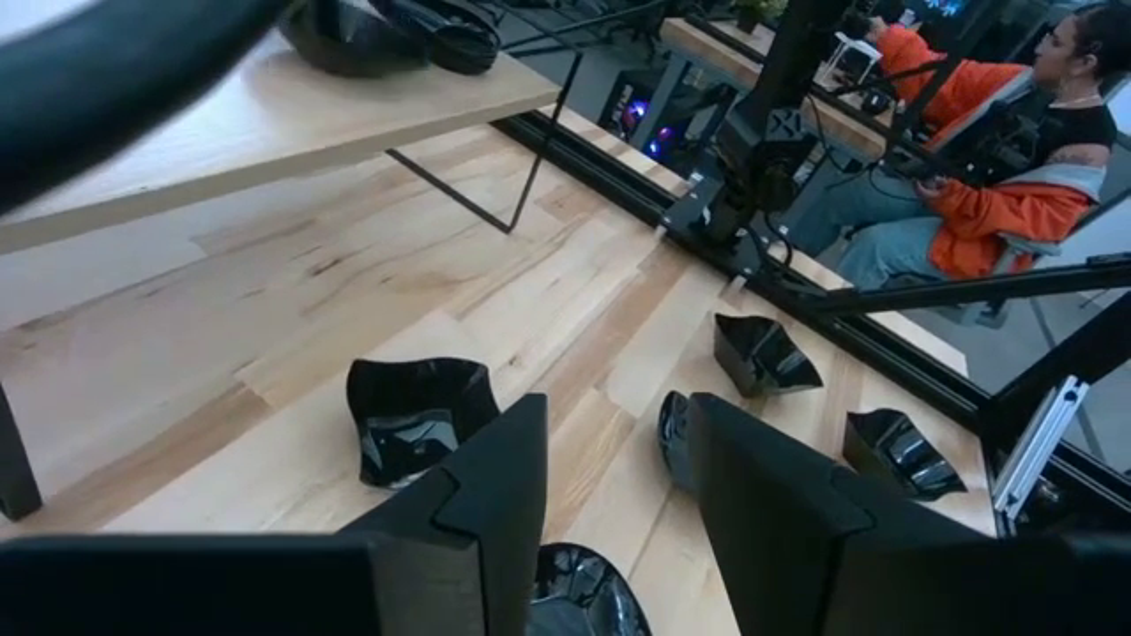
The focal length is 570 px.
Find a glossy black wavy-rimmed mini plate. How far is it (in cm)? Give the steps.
Position in the image: (767, 368)
Endpoints: (716, 355), (804, 355)
Apparent span = 804 - 716 = 88 px
True span: about 8.5 cm
Depth = focal length * true span / apparent span = 570 * 8.5 / 88 = 55.1 cm
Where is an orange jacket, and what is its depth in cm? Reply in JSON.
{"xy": [1034, 211], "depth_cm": 173.6}
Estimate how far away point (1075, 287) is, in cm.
51.9
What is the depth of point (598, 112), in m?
2.665
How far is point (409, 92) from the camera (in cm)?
35.4
